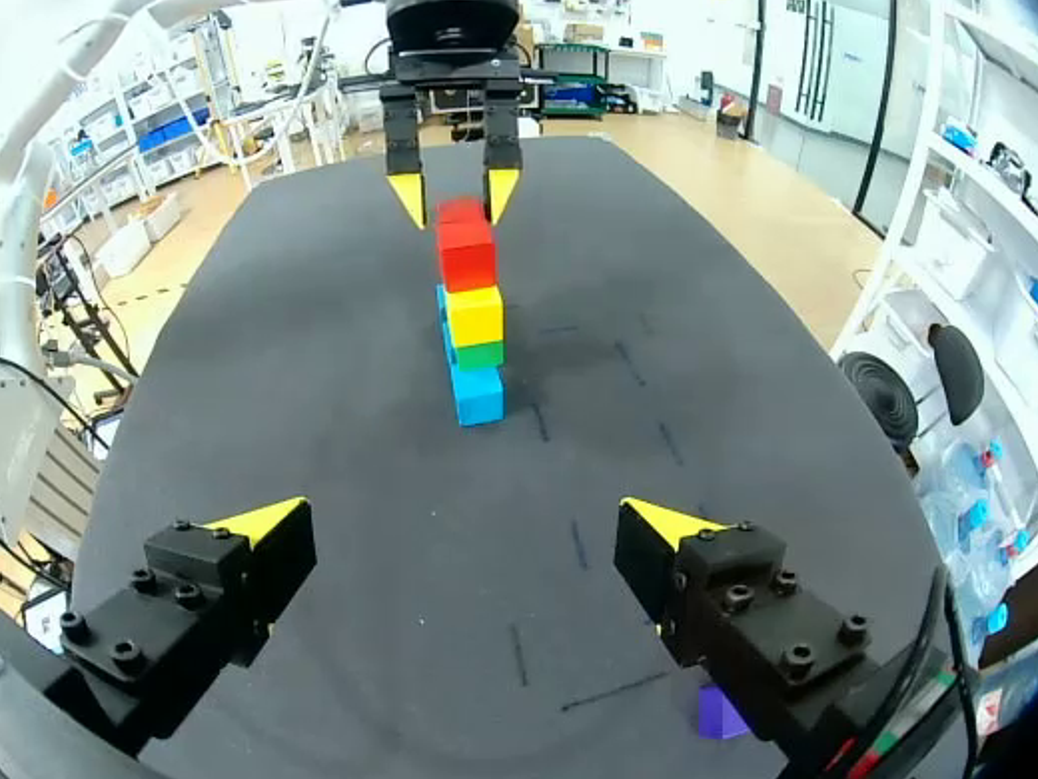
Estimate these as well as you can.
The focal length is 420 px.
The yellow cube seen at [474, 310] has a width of 1.1in.
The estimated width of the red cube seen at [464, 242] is 1.2in.
